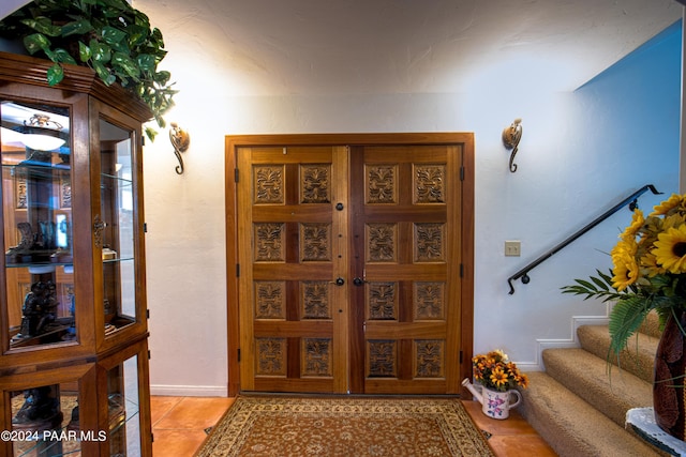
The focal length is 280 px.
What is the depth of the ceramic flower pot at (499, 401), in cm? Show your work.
Edge pixels: (481, 400), (522, 400)
True span: about 29.1 cm
Apparent span = 522 - 481 = 41 px
Distance from the camera = focal length * true span / apparent span = 280 * 29.1 / 41 = 198.7 cm
